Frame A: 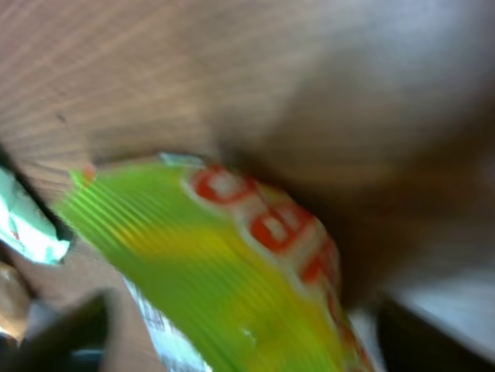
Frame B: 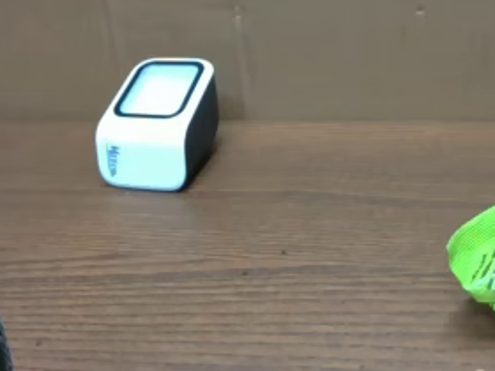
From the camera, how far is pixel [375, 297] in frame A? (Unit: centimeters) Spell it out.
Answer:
thirteen centimetres
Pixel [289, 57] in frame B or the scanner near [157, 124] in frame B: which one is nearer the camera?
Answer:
the scanner near [157, 124] in frame B
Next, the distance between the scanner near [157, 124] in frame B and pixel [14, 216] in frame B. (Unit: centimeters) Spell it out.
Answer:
fifteen centimetres
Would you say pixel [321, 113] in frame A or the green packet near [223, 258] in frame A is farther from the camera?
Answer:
pixel [321, 113] in frame A
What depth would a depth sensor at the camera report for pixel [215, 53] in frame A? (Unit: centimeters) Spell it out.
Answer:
eleven centimetres
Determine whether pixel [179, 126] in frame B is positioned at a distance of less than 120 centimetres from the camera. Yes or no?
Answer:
yes
